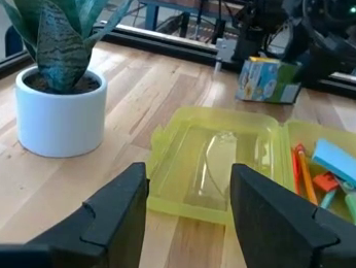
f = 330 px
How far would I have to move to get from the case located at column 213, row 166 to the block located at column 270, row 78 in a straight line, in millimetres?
243 mm

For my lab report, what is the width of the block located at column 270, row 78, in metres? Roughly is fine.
0.11 m

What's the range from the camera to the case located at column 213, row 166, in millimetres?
394 mm

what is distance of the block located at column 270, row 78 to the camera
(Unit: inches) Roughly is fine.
22 in

